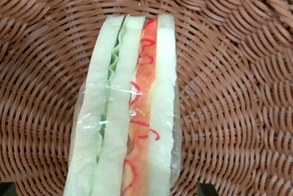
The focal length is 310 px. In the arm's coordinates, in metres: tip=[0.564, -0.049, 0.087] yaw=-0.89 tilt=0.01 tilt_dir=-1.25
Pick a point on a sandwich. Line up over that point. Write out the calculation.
Sandwich: pixel (126, 142)
Spot straight below the gripper: (109, 188)
Error right in the picture ~ 0.009 m
Error up in the picture ~ 0.029 m
Picture right, in the arm's axes = (cos(yaw), sin(yaw)) = (cos(-0.89), sin(-0.89)) = (0.629, -0.777)
Picture up, in the arm's axes = (-sin(yaw), cos(yaw)) = (0.777, 0.629)
Move = error right * picture right + error up * picture up = 0.009 * (0.629, -0.777) + 0.029 * (0.777, 0.629) = (0.028, 0.011) m
Target = tip + move = (0.564, -0.049) + (0.028, 0.011) = (0.592, -0.038) m
Length of the move = sqrt(0.028**2 + 0.011**2) = 0.030 m
Lined up before moving (within 0.02 m)? 0.030 >= 0.02, so no
